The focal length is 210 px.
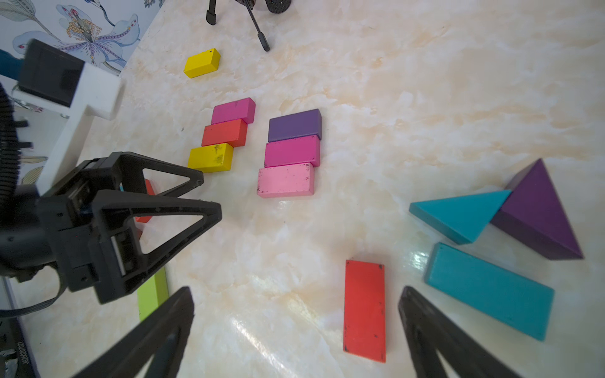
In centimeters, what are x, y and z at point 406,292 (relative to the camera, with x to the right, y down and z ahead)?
(4.8, 4.4, 9.0)

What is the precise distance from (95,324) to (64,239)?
0.24m

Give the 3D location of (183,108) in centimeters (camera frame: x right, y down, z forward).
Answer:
(-18.6, -11.2, 35.0)

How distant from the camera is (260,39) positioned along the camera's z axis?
0.30 meters

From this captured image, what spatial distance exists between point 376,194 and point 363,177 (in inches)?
0.77

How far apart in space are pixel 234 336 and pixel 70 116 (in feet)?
0.69

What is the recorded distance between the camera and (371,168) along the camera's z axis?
0.671 feet

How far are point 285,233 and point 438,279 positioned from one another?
0.429ft

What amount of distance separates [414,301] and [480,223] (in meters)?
0.09

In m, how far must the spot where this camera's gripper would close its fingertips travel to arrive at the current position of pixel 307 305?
0.11

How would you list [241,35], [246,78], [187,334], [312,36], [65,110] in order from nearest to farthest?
[187,334] < [65,110] < [312,36] < [246,78] < [241,35]

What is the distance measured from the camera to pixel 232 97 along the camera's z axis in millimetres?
312

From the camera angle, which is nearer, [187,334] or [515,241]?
[187,334]

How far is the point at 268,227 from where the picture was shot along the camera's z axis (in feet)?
0.74

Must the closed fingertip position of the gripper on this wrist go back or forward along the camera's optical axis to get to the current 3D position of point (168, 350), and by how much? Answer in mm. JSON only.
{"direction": "back", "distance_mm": 17}

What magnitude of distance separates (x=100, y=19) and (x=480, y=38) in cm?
73.6

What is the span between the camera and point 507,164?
0.543ft

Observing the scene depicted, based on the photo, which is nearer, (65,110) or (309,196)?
(65,110)

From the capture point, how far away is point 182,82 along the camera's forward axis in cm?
37.5

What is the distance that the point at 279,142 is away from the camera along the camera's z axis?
23.6 centimetres

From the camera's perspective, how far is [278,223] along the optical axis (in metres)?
0.22

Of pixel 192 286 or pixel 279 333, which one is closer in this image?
pixel 279 333

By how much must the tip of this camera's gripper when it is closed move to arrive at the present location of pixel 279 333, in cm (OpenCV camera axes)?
(-1.5, 7.7, 9.5)

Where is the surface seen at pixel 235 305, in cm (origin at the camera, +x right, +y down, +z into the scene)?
(-6.1, 11.7, 21.4)

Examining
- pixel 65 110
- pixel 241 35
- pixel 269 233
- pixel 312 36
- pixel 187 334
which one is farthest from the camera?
pixel 241 35

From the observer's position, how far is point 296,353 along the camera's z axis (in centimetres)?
18.0

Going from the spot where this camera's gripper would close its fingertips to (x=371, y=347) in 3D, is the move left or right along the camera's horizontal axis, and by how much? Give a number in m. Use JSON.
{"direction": "right", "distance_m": 0.054}
